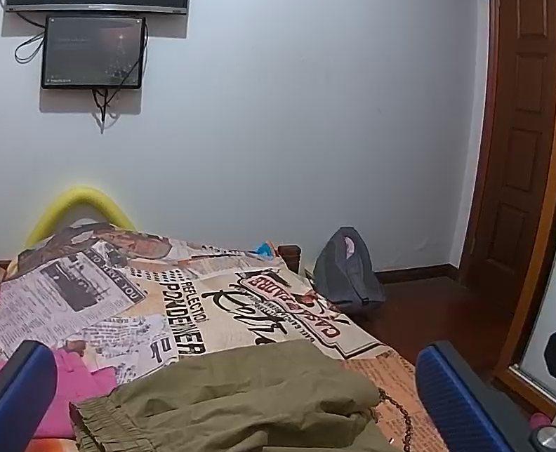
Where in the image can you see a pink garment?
(66, 395)

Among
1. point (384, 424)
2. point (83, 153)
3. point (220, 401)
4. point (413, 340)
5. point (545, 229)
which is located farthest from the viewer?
point (413, 340)

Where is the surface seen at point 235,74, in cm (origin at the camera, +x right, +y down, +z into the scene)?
(-17.6, -65.6, 178.6)

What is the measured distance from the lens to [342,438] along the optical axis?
0.48 metres

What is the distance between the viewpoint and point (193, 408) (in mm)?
471

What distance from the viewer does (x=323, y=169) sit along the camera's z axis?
6.865 ft

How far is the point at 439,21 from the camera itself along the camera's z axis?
213.7cm

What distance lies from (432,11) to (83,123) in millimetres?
1915

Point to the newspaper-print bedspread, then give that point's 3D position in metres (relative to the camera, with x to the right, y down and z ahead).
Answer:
[206, 325], at (-0.118, 0.167, 0.705)

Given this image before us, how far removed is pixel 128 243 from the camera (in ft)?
3.33

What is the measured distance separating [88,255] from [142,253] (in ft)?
0.45

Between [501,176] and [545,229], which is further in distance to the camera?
[501,176]

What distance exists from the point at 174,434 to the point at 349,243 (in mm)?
1750

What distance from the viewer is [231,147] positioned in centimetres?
187.3

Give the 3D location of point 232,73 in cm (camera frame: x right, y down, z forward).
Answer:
(-18.7, -66.0, 177.8)

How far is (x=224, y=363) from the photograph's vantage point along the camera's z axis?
1.935 ft

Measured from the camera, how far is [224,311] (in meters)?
0.82

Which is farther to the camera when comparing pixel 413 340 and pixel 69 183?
pixel 413 340

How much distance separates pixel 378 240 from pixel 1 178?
1922 mm
